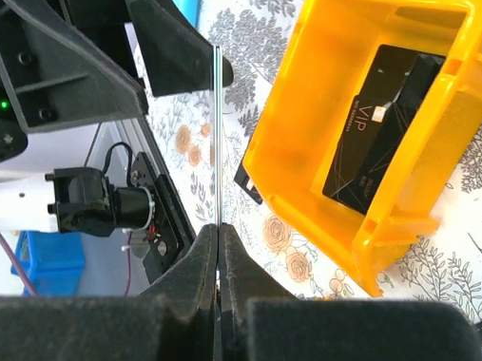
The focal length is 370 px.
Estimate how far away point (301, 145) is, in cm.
30.4
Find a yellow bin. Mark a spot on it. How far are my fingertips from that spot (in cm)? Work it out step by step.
Where the fingertips would meet: pixel (219, 233), depth: about 14.9 cm
Yellow bin: pixel (350, 17), depth: about 26.1 cm
Ahead = object depth - fingertip depth = 26.1 - 14.9 = 11.2 cm
Right of the fingertips: about 9.1 cm
Down from the fingertips: about -13.7 cm
Straight-line distance = sqrt(ahead^2 + right^2 + down^2) = sqrt(11.2^2 + 9.1^2 + (-13.7)^2) = 19.9 cm
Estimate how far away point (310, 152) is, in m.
0.31
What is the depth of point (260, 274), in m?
0.09
